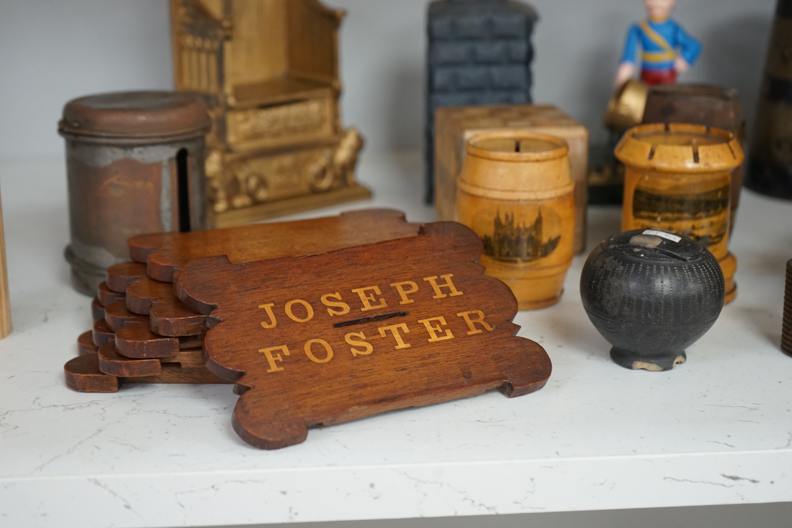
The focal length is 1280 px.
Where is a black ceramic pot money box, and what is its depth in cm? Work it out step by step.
Position in the image: (652, 296)
Opposite edges: (596, 247), (698, 337)
Size in pixels = √((698 − 596)² + (337 − 247)²) = 136 px
Real size ≈ 6.8 cm
Distance from the camera = focal length × real size ÷ size in pixels = 1280 × 6.8 ÷ 136 = 64.0 cm
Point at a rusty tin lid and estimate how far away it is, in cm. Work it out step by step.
Position in the image: (135, 116)
Opposite edges: (58, 123), (208, 114)
Size in pixels = √((208 − 58)² + (123 − 114)²) = 150 px
Real size ≈ 8.6 cm
Distance from the camera = focal length × real size ÷ size in pixels = 1280 × 8.6 ÷ 150 = 73.4 cm
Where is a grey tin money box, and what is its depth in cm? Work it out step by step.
Position in the image: (131, 173)
Opposite edges: (80, 290), (165, 93)
Size in pixels = √((165 − 80)² + (290 − 93)²) = 215 px
Real size ≈ 12.4 cm
Distance from the camera = focal length × real size ÷ size in pixels = 1280 × 12.4 ÷ 215 = 73.8 cm
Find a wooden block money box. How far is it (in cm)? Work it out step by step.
Position in the image: (360, 333)
Opposite edges: (205, 343), (534, 343)
Size in pixels = 534 − 205 = 329 px
Real size ≈ 16.4 cm
Distance from the camera = focal length × real size ÷ size in pixels = 1280 × 16.4 ÷ 329 = 63.8 cm
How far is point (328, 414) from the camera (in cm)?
59.8
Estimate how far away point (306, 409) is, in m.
0.598
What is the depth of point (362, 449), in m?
0.597
